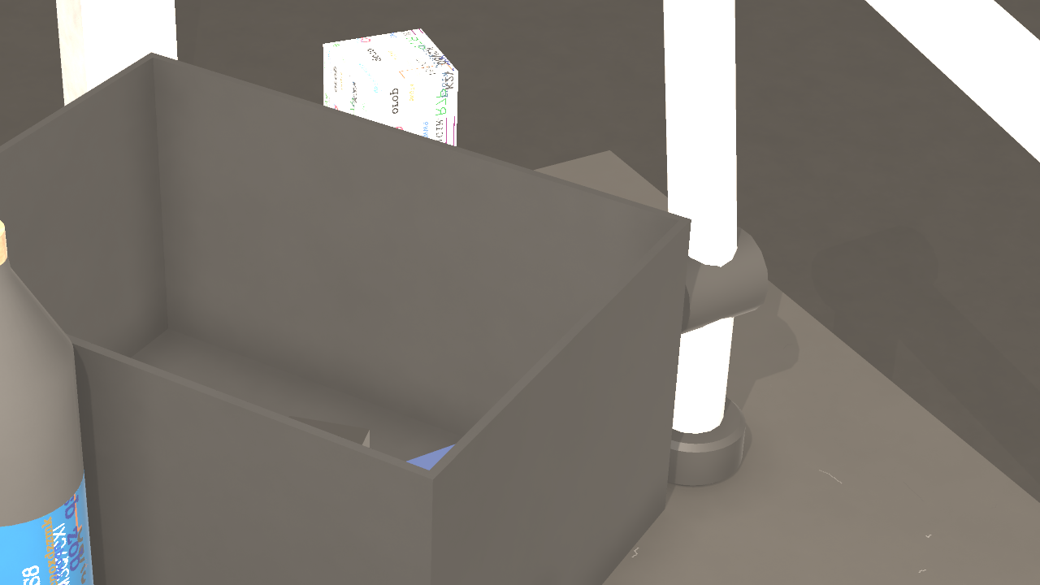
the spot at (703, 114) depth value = 1.4 m
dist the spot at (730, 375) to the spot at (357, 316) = 0.3 m
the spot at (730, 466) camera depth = 1.5 m
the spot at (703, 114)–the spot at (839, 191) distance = 2.2 m
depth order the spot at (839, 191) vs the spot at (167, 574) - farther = the spot at (839, 191)
